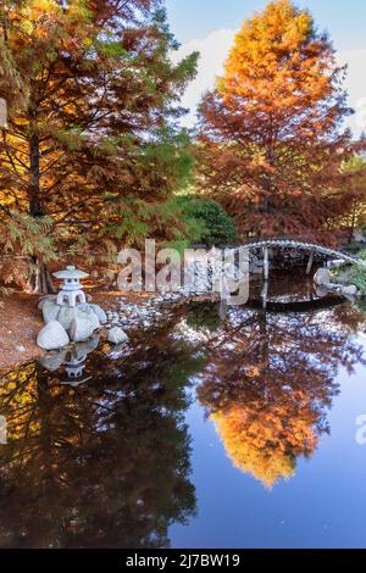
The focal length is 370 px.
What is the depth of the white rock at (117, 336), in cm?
592.6
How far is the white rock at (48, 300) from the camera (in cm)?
618.4
